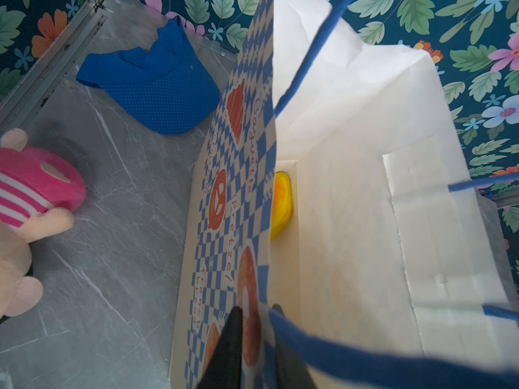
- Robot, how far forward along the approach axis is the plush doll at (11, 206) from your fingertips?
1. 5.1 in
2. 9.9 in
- 1
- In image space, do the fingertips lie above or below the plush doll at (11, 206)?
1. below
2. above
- 1
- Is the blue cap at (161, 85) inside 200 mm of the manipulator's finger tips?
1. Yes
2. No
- 2
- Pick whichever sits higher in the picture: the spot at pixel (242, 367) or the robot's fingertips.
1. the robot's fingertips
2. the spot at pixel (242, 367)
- 1
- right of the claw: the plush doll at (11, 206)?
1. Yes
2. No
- 2
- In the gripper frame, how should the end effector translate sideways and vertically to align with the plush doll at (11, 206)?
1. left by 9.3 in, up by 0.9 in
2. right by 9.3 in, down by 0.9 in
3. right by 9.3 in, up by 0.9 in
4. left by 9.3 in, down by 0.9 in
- 4
